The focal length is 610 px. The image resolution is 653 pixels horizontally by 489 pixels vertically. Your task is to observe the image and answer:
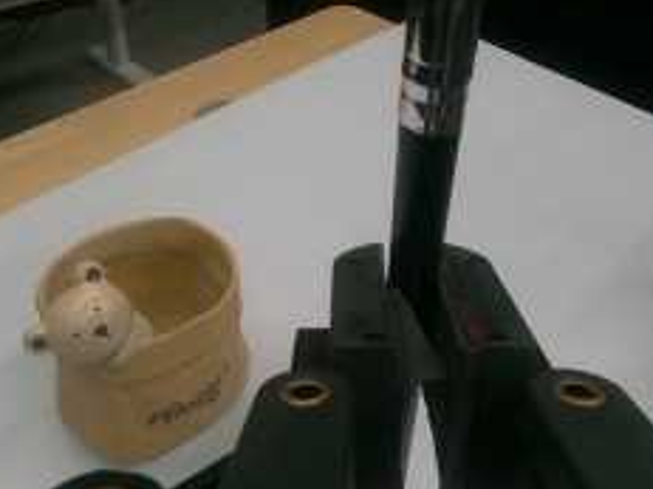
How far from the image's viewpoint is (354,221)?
39.1 cm

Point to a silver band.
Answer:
(433, 111)

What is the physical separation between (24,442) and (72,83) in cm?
168.9

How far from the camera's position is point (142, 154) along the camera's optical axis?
0.426m

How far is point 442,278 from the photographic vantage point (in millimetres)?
100

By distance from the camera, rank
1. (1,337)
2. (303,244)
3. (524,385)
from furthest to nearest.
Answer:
(303,244), (1,337), (524,385)

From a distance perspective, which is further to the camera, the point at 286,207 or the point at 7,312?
the point at 286,207

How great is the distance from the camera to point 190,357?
0.774 ft

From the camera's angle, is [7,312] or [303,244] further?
[303,244]

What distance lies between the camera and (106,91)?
1.739m

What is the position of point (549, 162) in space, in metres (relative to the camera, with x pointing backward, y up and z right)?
(-0.454, 0.061, 0.167)

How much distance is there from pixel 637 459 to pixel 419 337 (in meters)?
0.037

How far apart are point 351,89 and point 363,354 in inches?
17.87

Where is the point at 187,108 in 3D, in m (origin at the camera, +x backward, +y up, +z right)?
(-0.509, 0.111, -0.113)

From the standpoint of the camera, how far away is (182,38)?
2.029 metres

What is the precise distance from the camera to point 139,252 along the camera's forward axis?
0.272 metres

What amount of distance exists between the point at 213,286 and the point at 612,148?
1.149ft

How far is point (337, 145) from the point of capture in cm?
45.1
